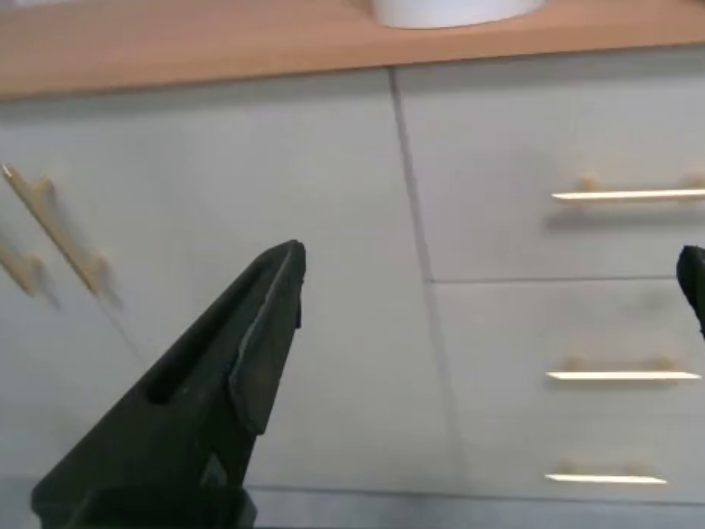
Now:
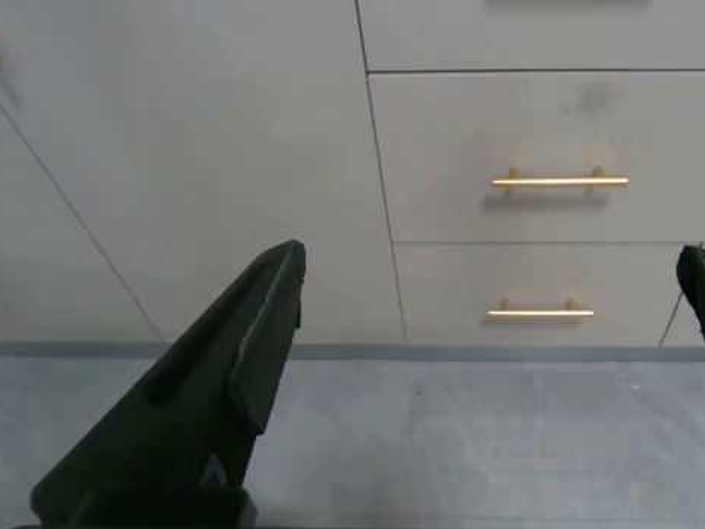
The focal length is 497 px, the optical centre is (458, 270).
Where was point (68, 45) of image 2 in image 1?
[167, 267]
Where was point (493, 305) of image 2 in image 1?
[556, 463]
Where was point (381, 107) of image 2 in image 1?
[445, 308]
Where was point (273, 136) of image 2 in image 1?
[343, 330]
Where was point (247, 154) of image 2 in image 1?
[319, 343]
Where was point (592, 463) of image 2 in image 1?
out of view
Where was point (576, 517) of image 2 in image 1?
out of view
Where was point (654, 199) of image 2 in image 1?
out of view
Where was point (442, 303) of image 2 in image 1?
[503, 461]
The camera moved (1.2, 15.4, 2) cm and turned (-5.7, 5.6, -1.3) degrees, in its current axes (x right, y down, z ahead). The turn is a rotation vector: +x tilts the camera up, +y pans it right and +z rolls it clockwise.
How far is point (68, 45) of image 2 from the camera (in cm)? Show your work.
Match in image 1: (167, 267)
Lens distortion: small
Without the rotation = (167, 267) rotated by (5.7, -5.6, 1.3) degrees = (96, 208)
Parallax in y = 208 - 45 = 163 px
Pixels from centre = 208 - 270 = -62 px
Depth = (focal length · move down - pixels from centre · move ahead) / parallax = (497 · 15.4 - (-62) · 2) / 163 = (7653.8 - (-124)) / 163 = 7777.8 / 163 = 47.7 cm
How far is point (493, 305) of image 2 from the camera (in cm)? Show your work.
Match in image 1: (556, 463)
Lens distortion: small
Without the rotation = (556, 463) rotated by (5.7, -5.6, 1.3) degrees = (500, 407)
Parallax in y = 407 - 305 = 102 px
Pixels from centre = 407 - 270 = 137 px
Depth = (focal length · move down - pixels from centre · move ahead) / parallax = (497 · 15.4 - 137 · 2) / 102 = (7653.8 - 274) / 102 = 7379.8 / 102 = 72.4 cm
